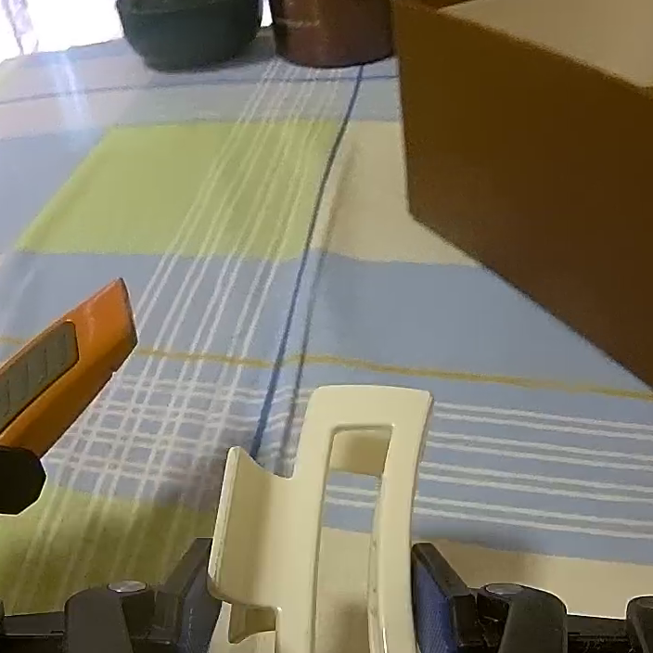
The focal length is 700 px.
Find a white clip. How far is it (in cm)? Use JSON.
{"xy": [369, 430], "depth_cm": 15.0}
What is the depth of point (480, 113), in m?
0.26
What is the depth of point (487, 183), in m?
0.28
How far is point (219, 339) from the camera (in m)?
0.30
